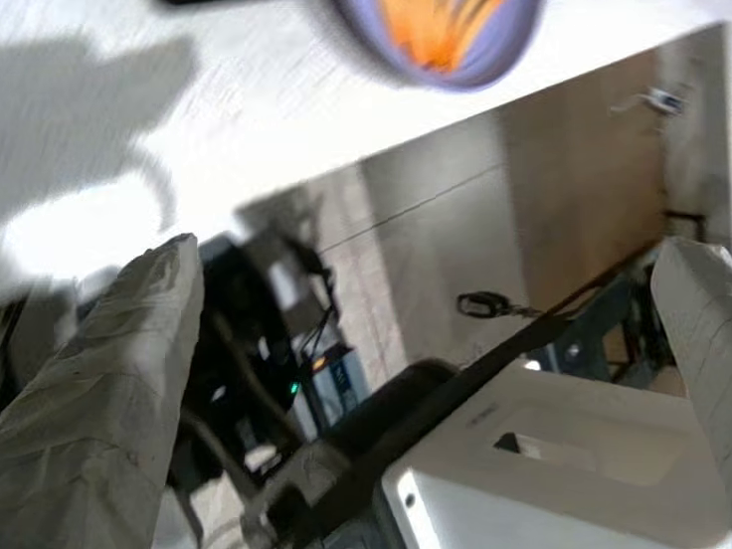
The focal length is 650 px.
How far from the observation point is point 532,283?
5.764 feet

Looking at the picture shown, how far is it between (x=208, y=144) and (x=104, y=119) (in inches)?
2.10

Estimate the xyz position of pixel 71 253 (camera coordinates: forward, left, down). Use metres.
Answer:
(0.300, 0.135, -0.009)

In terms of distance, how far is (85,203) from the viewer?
302 millimetres

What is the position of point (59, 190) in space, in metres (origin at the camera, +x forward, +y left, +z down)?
(0.293, 0.137, -0.037)

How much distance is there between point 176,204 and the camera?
332mm

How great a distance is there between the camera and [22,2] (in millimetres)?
275

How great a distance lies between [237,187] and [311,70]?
8.3 centimetres

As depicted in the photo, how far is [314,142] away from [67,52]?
140 millimetres

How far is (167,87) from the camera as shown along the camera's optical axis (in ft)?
1.056

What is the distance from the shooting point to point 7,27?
0.895ft

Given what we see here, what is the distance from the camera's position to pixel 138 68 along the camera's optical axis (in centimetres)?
31.2

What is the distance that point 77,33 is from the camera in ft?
0.958

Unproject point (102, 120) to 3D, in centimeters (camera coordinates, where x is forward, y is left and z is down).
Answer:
(30.3, 12.1, -7.1)

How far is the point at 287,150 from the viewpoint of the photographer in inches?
14.70
